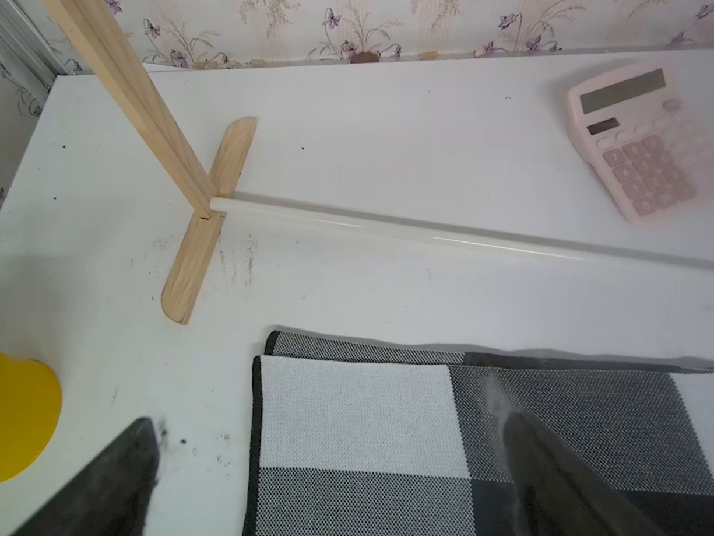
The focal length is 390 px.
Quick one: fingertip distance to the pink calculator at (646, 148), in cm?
Roughly 44.5 cm.
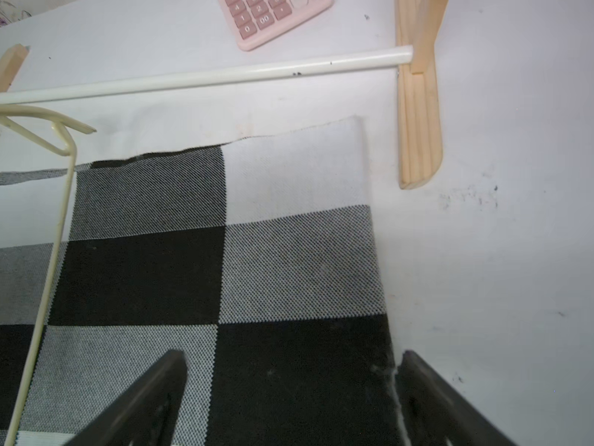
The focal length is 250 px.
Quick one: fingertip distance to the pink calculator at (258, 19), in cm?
Roughly 32.5 cm.
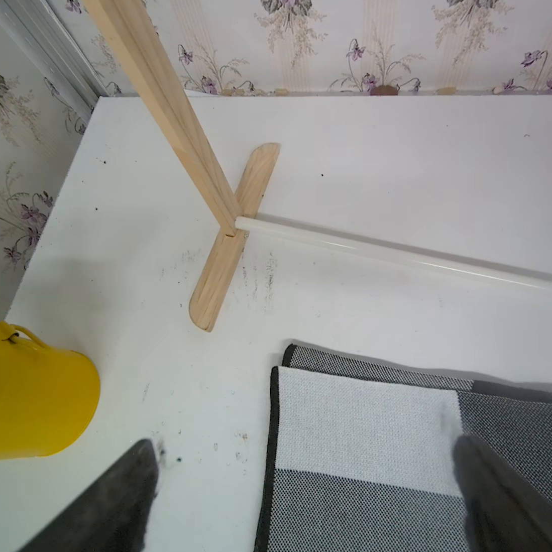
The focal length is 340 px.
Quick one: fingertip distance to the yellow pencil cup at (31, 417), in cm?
Roughly 28.5 cm.
